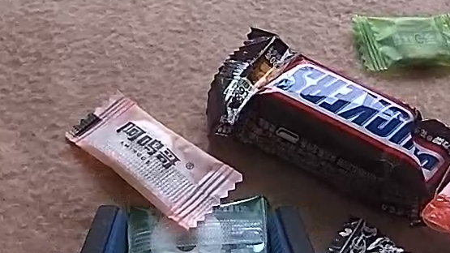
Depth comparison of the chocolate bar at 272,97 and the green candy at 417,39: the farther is the green candy.
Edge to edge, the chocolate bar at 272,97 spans 0.029 m.
